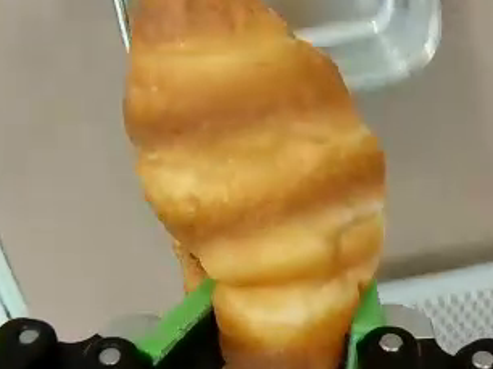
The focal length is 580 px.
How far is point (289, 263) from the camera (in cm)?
10.8
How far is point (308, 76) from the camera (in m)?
0.111
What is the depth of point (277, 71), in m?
0.108
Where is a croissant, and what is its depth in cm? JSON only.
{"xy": [260, 163], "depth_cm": 10.7}
